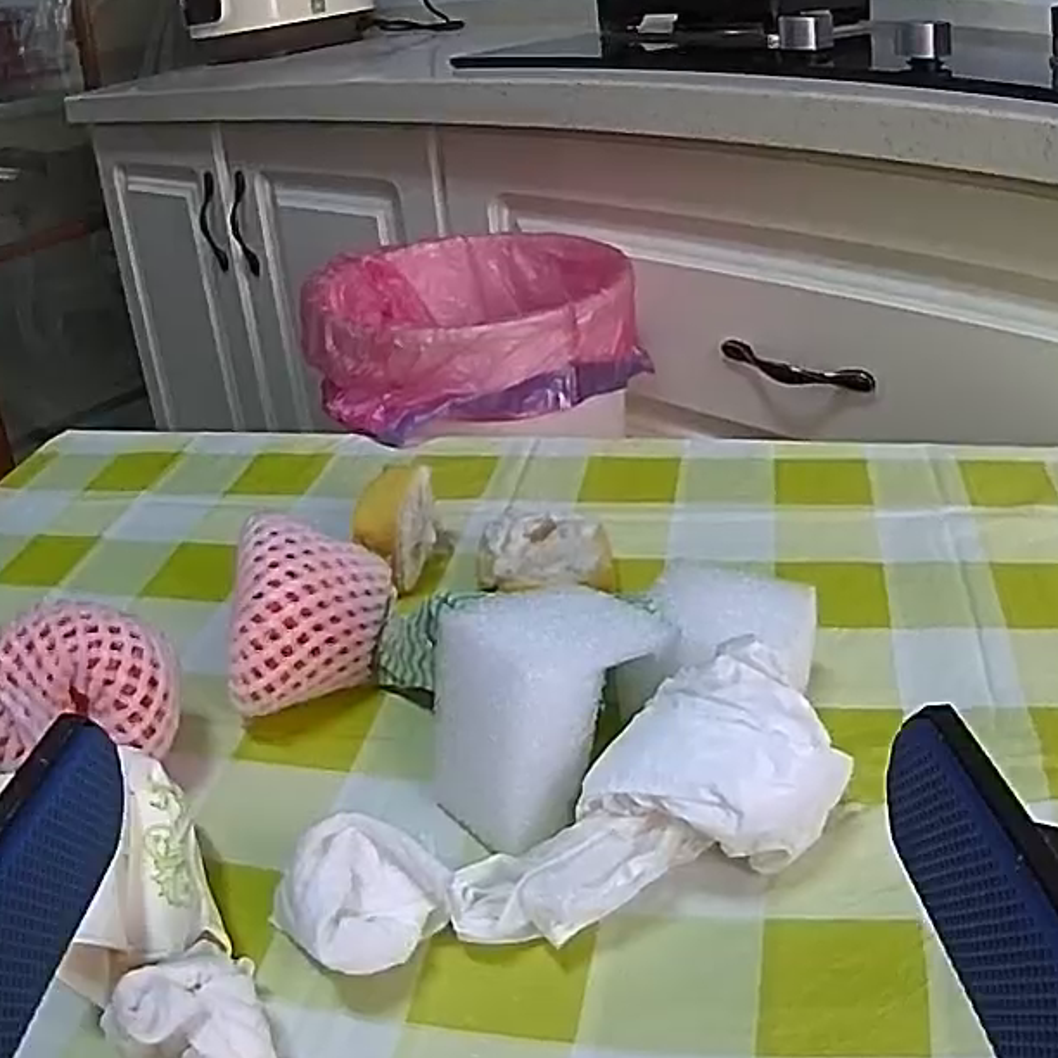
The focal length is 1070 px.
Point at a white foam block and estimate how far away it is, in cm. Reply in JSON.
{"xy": [524, 666], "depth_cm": 35.3}
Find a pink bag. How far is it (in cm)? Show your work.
Position in the image: (516, 331)
Endpoints: (310, 361), (633, 301)
Size in the image = sqrt((633 - 310)**2 + (361 - 301)**2) = 329 px
True size ~ 22.9 cm
Depth = focal length * true size / size in the image = 1070 * 22.9 / 329 = 74.5 cm
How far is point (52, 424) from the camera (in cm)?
171.0
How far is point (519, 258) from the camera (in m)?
0.89
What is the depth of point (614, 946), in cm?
33.3
